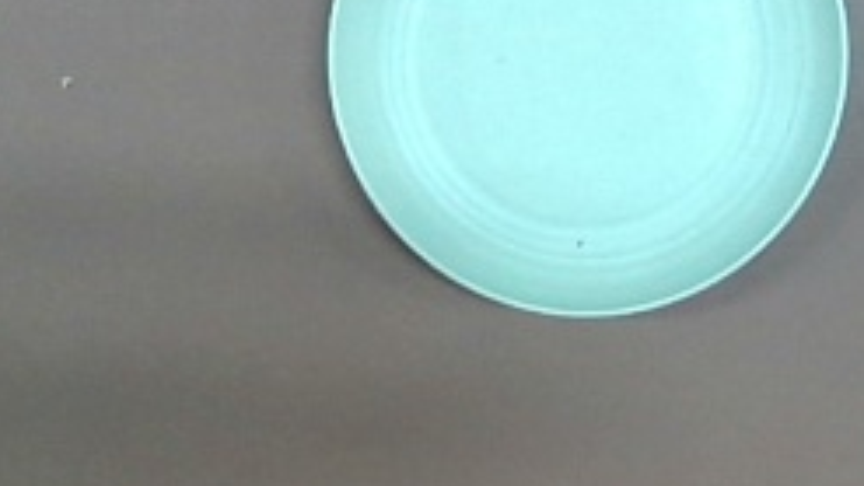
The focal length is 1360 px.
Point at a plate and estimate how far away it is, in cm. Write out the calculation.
Position in the image: (589, 36)
Edges: (330, 55), (844, 55)
Size in the image = 844 − 330 = 514 px
True size ≈ 22.4 cm
Depth = focal length × true size / size in the image = 1360 × 22.4 / 514 = 59.3 cm
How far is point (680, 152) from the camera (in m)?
0.608
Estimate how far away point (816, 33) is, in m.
0.592
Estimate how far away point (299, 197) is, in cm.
62.1
